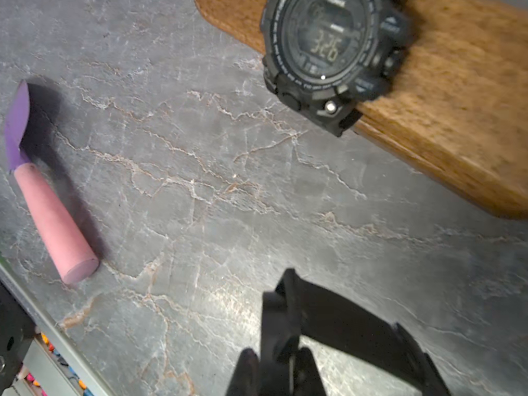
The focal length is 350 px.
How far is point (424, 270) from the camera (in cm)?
18.3
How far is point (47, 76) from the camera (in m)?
0.34
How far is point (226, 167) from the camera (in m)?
0.24
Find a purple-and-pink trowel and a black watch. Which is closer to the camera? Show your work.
Purple-and-pink trowel: pixel (71, 253), depth ≈ 25.2 cm
Black watch: pixel (335, 23), depth ≈ 11.8 cm
Comparison: 11.8 < 25.2
Answer: black watch
